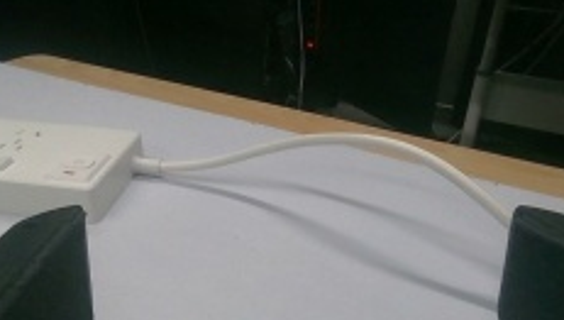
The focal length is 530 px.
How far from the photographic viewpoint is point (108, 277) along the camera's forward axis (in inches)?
10.35

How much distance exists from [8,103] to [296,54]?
1.678 meters

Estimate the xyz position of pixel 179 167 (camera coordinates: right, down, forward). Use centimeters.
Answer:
(-6.9, 0.5, 35.4)

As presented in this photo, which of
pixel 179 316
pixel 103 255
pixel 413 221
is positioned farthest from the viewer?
pixel 413 221

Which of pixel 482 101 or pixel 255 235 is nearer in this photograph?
pixel 255 235

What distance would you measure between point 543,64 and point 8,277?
2094 mm

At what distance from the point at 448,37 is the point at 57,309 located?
1.858 metres

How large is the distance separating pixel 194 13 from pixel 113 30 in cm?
24.8

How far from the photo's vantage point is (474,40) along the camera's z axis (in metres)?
1.737

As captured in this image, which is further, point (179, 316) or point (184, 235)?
point (184, 235)

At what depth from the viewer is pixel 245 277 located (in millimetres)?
271

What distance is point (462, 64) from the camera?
1792mm

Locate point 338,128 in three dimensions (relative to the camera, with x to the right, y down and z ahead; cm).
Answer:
(5.1, -2.9, 50.1)

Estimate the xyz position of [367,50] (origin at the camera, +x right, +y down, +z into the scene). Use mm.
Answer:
(317, -412, 2078)

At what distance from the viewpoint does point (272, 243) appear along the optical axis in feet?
0.985

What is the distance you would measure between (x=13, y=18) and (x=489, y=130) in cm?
151.0

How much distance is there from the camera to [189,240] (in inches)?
11.73

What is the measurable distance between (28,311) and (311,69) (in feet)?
7.027

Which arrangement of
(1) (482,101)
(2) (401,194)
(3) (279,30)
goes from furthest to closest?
(3) (279,30)
(1) (482,101)
(2) (401,194)

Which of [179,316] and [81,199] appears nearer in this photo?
[179,316]

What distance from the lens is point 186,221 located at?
315mm

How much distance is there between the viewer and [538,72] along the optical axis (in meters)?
1.936

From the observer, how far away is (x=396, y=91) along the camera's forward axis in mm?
2034
